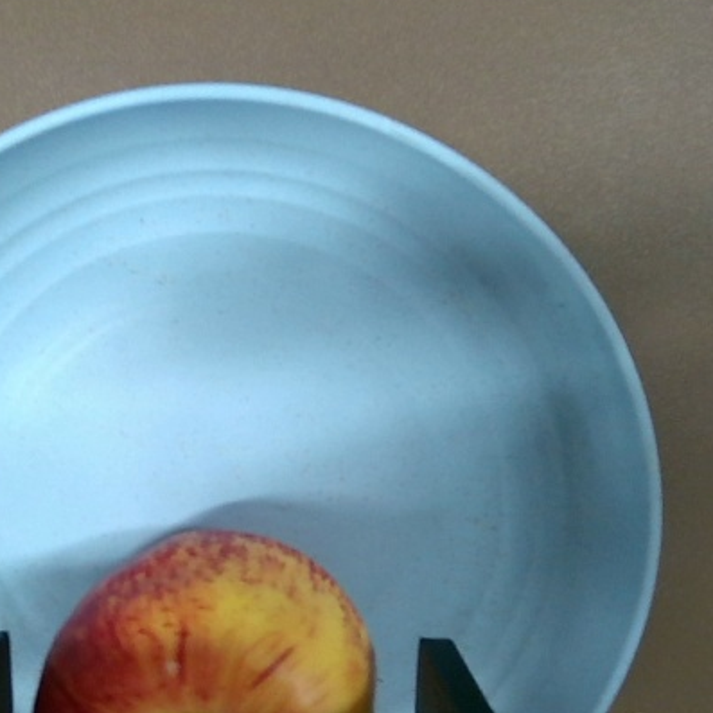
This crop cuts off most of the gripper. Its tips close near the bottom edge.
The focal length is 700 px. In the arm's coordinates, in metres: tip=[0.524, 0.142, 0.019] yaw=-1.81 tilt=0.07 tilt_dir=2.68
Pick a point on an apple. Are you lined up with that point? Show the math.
Apple: pixel (203, 688)
Where the gripper would land: (215, 678)
Error right in the picture ≈ 0.002 m
Error up in the picture ≈ 0.020 m
Picture right, in the arm's axes = (cos(yaw), sin(yaw)) = (cos(-1.81), sin(-1.81)) = (-0.237, -0.972)
Picture up, in the arm's axes = (-sin(yaw), cos(yaw)) = (0.972, -0.237)
Move = error right × picture right + error up × picture up = 0.002 × (-0.237, -0.972) + 0.020 × (0.972, -0.237) = (0.019, -0.007) m
Target = tip + move = (0.524, 0.142) + (0.019, -0.007) = (0.543, 0.135) m
Distance to move = √(0.019² + (-0.007)²) = 0.02025 m
Lined up (within 0.02 m)? 0.02025 ≥ 0.02, so no
